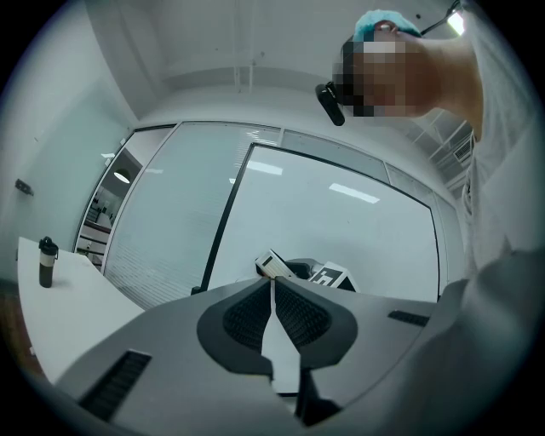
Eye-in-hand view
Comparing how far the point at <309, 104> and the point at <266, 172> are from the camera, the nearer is the point at <266, 172>.
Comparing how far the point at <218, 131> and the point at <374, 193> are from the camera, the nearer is the point at <374, 193>.
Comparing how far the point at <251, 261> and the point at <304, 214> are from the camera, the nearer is the point at <251, 261>.
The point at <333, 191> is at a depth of 453 mm.
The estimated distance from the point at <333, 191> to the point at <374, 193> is 222 mm.
